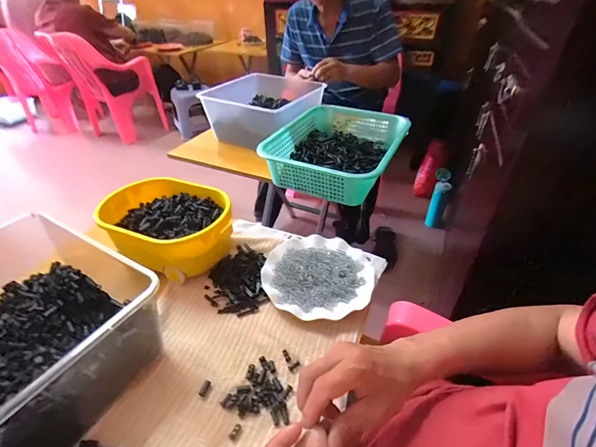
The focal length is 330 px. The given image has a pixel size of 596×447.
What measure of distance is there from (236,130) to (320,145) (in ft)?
0.95

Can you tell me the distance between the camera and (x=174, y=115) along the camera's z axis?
8.043 feet

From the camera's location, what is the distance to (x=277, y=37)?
1.71m

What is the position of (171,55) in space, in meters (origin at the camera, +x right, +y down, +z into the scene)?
(-0.934, -1.241, 2.398)

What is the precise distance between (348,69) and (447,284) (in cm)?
95.1

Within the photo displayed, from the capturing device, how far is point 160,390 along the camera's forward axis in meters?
0.42

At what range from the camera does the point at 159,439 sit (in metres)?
0.37

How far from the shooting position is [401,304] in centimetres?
52.9

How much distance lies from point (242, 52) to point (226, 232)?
217.9cm

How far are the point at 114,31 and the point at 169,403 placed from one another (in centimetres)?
234.7

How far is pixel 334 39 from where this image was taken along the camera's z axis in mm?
1294

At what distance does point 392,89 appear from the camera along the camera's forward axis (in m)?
1.41

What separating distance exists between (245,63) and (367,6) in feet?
4.70

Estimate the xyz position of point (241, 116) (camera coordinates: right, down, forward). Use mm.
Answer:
(-162, -307, 932)

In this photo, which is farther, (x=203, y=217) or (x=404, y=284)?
(x=404, y=284)

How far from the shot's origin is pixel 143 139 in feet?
8.00

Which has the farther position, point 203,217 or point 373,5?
point 373,5

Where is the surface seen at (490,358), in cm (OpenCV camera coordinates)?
(21.4, 15.0, 36.2)

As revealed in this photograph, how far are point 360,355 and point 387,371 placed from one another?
0.097 ft

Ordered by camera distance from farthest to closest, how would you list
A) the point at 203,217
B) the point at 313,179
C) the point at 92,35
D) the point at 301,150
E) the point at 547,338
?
the point at 92,35
the point at 301,150
the point at 313,179
the point at 203,217
the point at 547,338

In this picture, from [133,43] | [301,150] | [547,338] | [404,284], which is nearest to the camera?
[547,338]

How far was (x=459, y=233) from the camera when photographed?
1.24 metres
